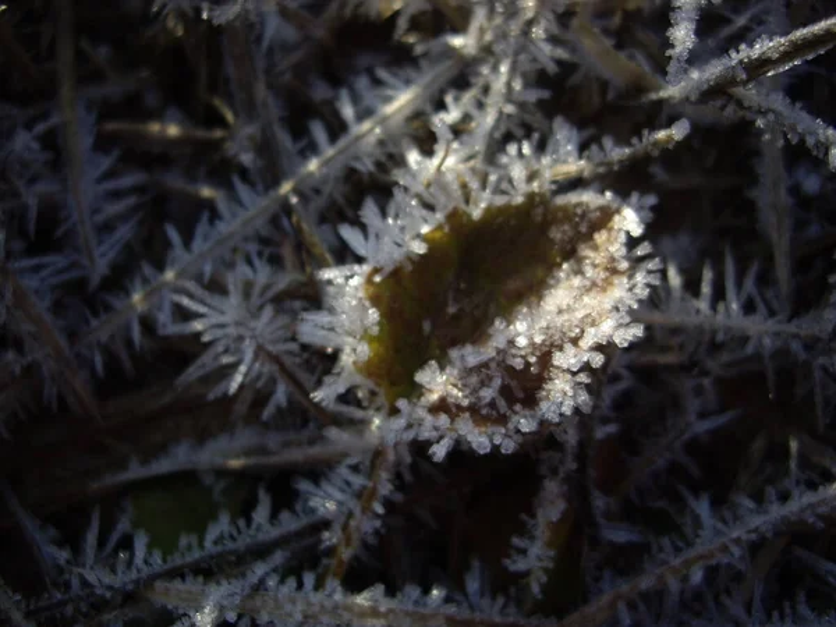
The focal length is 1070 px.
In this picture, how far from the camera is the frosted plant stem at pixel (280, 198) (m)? 0.074m
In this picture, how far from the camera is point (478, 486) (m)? 0.073m
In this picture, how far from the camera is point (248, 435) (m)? 0.074m
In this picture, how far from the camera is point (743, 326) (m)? 0.070m
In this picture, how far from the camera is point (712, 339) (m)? 0.072m
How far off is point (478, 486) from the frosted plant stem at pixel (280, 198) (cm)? 2.4cm
